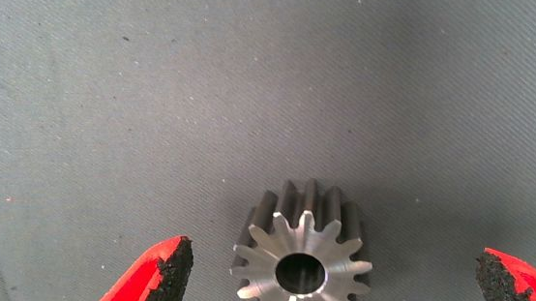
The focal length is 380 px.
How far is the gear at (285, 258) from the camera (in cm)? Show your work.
True size: about 3.8 cm
Endpoints: (232, 273), (360, 239)
Size in pixels = sqrt((360 - 232)^2 + (273 - 239)^2) = 132 px
Depth = focal length * true size / size in pixels = 380 * 3.8 / 132 = 10.9 cm
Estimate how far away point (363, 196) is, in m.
0.123
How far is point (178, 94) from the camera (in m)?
0.115
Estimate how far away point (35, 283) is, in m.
0.146
